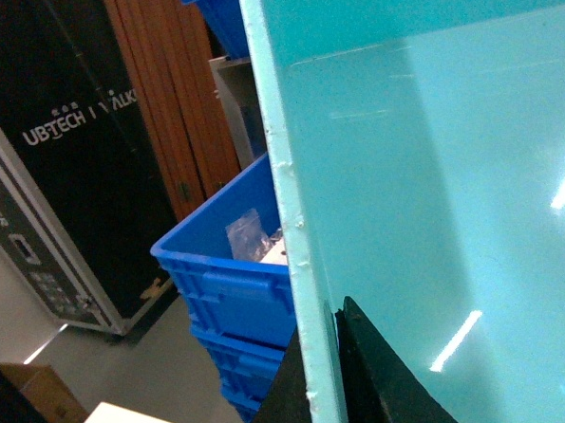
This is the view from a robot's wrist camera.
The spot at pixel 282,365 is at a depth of 7cm.
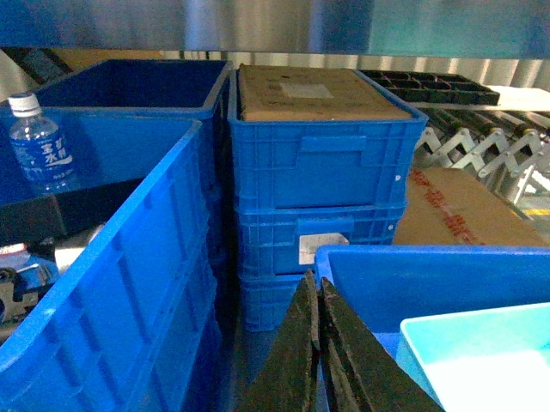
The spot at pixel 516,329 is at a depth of 50cm.
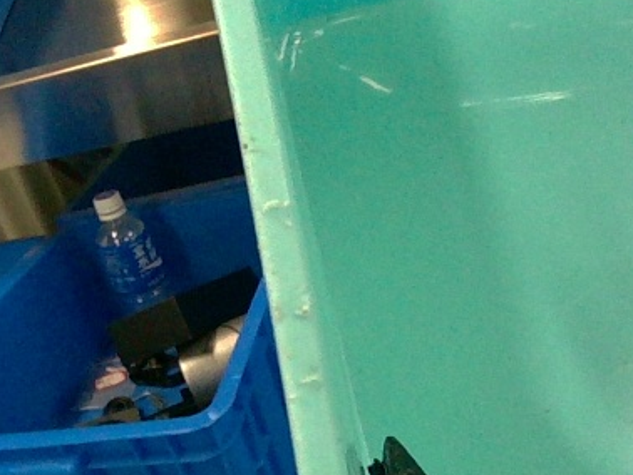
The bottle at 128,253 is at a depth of 75cm.
